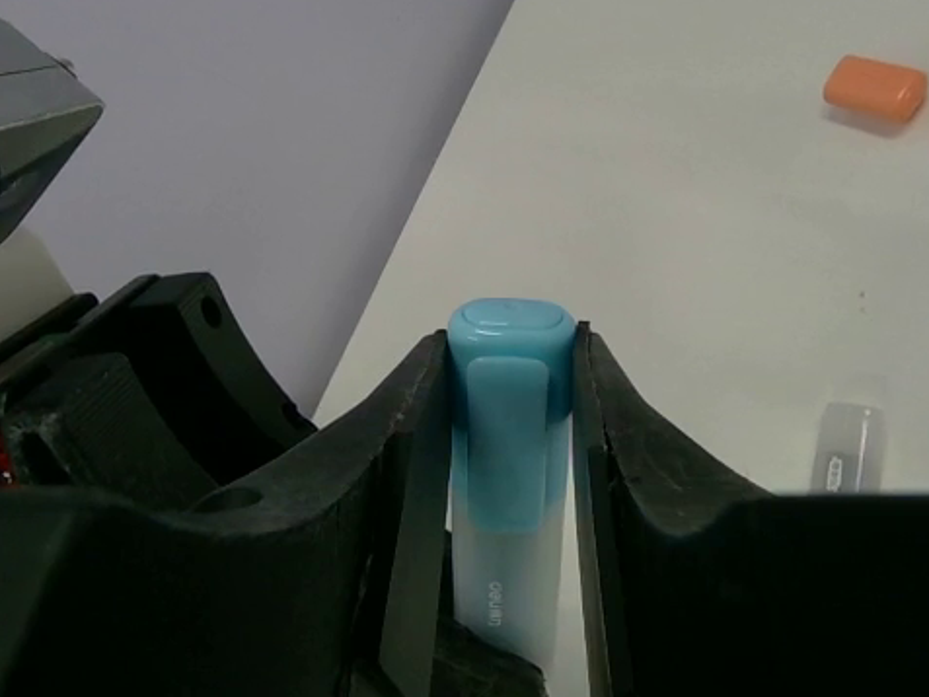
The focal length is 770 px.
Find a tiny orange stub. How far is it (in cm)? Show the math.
Position in the image: (885, 90)
Edges: (831, 77), (923, 100)
Span in the image = √((923 − 831)² + (100 − 77)²) = 95 px
Real span ≈ 3.9 cm
Distance from the camera = focal length × real span / span in the image = 770 × 3.9 / 95 = 31.6 cm
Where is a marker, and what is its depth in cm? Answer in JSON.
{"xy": [509, 343], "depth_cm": 13.5}
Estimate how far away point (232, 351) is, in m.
0.180
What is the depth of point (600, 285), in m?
0.410
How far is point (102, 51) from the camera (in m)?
0.473
